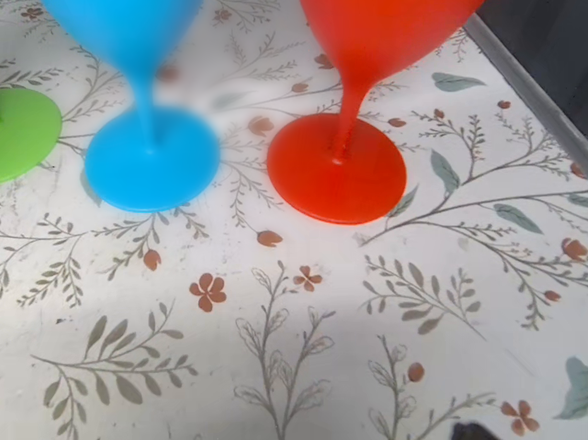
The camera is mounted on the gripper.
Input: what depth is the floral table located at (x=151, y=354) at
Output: approximately 19.5 centimeters
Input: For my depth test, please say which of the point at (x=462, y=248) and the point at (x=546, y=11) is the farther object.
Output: the point at (x=546, y=11)
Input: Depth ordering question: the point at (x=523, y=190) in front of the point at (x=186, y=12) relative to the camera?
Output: no
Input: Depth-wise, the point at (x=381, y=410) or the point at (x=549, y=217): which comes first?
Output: the point at (x=381, y=410)
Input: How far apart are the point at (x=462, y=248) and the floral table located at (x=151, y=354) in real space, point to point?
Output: approximately 15.2 centimeters
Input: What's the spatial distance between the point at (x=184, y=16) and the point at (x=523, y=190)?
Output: approximately 19.6 centimeters
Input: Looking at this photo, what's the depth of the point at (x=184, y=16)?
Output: approximately 17.0 centimeters
